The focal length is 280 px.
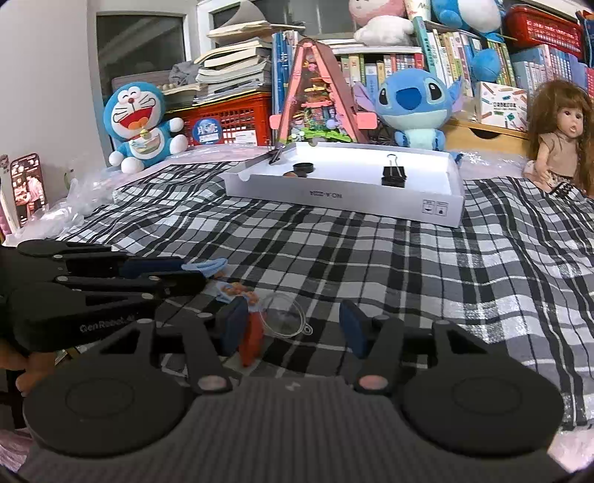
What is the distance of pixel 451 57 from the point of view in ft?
1.503

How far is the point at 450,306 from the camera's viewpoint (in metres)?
0.170

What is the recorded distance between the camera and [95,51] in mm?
468

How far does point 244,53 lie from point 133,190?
1.310 feet

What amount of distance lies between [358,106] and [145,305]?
0.535 metres

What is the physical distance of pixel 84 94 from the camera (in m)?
0.480

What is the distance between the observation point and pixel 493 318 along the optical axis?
0.486 feet

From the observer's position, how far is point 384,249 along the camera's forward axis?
232 millimetres

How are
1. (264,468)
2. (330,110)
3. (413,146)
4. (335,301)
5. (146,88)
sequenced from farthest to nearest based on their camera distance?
(146,88)
(330,110)
(413,146)
(335,301)
(264,468)

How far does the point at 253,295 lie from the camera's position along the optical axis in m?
0.196

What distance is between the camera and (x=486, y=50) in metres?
0.383

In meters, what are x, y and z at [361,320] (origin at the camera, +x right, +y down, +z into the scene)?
(0.024, 0.030, 0.094)

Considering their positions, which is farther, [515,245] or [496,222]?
[496,222]

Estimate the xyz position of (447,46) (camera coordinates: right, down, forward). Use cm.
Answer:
(35.2, -43.4, 44.8)

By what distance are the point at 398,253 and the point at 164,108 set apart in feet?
2.313

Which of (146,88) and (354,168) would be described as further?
(146,88)

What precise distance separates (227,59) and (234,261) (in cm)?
56.5
